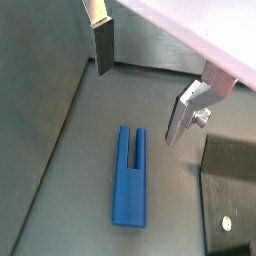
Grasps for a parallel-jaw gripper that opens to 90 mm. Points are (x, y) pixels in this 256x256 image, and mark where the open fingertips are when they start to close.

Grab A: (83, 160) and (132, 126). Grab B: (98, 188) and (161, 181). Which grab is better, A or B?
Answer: B

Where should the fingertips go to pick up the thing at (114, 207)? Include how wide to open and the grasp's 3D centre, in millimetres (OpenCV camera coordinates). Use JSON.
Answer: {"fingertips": [[107, 171], [153, 176]], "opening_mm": 61, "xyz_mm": [7, 45, 209]}

